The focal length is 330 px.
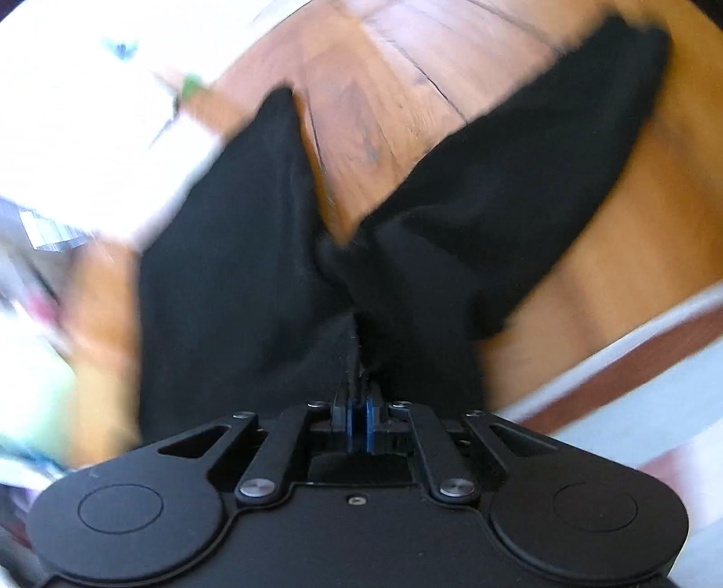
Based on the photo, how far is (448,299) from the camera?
0.174 m

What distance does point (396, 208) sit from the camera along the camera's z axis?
205mm

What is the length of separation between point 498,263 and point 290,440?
0.145 meters

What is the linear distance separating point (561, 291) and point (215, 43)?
1090mm

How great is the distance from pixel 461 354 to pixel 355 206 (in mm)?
161

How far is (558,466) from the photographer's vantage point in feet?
0.194

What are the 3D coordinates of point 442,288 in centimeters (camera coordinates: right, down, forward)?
(4.5, -1.5, 17.7)

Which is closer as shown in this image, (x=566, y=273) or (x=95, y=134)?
(x=566, y=273)

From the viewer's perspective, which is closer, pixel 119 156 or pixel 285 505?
pixel 285 505

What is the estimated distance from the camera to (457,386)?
0.531 ft

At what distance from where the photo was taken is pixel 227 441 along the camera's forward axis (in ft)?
0.245

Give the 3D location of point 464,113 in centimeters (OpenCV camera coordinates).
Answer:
(8.8, -16.7, 23.5)

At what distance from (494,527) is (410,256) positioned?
0.158m

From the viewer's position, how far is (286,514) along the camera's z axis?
0.051 meters

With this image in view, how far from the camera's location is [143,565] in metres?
0.032

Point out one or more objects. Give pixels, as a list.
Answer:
- rug (633,375)

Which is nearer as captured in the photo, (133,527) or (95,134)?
(133,527)

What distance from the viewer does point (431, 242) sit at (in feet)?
0.610
